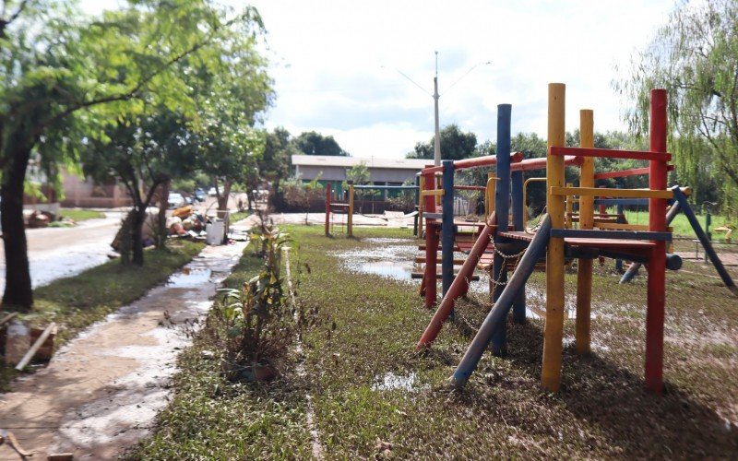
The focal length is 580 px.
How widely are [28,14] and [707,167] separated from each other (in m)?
18.3

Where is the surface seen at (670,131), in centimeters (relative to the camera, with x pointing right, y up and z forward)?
(887, 292, 1709)

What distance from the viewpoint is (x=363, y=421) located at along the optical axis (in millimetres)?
4480

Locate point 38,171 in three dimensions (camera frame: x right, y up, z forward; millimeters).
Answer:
(-4391, 790, 7711)

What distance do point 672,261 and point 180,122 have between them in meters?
10.6

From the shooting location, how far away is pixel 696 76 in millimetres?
16344

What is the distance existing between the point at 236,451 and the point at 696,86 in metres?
16.8

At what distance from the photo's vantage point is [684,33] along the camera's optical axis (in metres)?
17.1

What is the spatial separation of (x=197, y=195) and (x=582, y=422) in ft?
252

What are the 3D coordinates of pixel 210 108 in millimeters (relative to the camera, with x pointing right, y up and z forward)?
(-3714, 2869, 13633)

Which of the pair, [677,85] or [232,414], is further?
[677,85]

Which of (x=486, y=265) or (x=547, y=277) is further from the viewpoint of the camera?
(x=486, y=265)

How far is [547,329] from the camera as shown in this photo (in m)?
5.17

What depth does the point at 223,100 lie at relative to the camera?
15.0 m

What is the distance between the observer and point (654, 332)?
16.8 feet

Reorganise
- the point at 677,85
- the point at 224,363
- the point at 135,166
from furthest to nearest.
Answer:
the point at 677,85, the point at 135,166, the point at 224,363

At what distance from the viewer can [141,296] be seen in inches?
414

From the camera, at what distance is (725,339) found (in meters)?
7.34

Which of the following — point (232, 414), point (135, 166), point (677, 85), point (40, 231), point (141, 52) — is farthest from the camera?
point (40, 231)

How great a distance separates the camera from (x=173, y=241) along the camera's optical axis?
19.8m

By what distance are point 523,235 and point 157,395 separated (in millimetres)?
3925

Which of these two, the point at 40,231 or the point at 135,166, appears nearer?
the point at 135,166

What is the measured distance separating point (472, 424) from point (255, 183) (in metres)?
14.8
